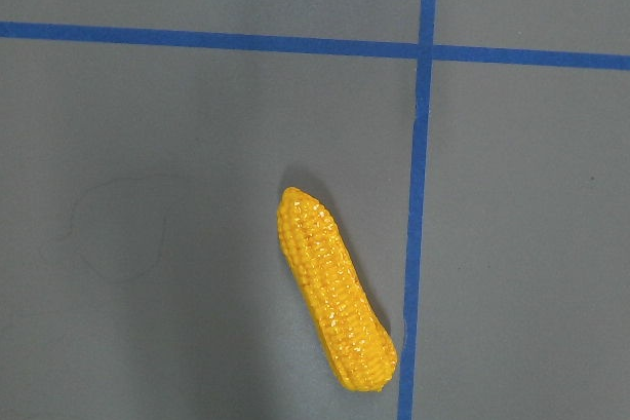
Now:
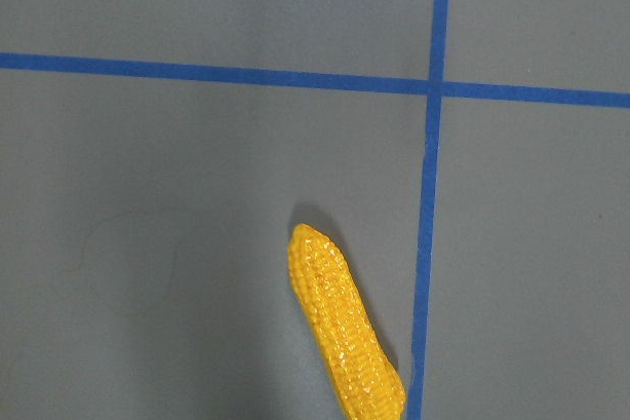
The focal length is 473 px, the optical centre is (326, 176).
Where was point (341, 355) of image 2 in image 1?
[331, 315]
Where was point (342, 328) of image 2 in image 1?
[332, 288]
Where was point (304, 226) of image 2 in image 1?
[293, 189]
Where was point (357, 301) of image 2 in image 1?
[347, 262]
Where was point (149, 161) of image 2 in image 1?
[141, 127]
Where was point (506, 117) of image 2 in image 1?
[497, 80]
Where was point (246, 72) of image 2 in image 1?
[236, 37]
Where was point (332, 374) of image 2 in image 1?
[323, 334]
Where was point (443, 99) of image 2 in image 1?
[434, 62]
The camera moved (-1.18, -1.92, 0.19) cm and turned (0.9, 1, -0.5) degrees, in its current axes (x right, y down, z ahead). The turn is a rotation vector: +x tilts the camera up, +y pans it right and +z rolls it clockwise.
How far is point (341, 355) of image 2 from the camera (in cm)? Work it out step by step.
Match in image 1: (331, 315)
Lens distortion: small
Corrected for the turn = (331, 315) rotated by (-0.9, -1, 0.5) degrees = (321, 323)
Shift in y = 323 - 355 = -32 px
Pixels from centre = 323 - 176 = 147 px
Depth = (focal length × move down - pixels from centre × move ahead) / shift = (473 × (-1.92) - 147 × 0.19) / (-32) = (-908.16 - 27.93) / (-32) = -936.09 / (-32) = 29.3 cm
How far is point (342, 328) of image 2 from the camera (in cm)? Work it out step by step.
Match in image 1: (332, 288)
Lens distortion: small
Corrected for the turn = (332, 288) rotated by (-0.9, -1, 0.5) degrees = (323, 296)
Shift in y = 296 - 328 = -32 px
Pixels from centre = 296 - 176 = 120 px
Depth = (focal length × move down - pixels from centre × move ahead) / shift = (473 × (-1.92) - 120 × 0.19) / (-32) = (-908.16 - 22.8) / (-32) = -930.96 / (-32) = 29.1 cm
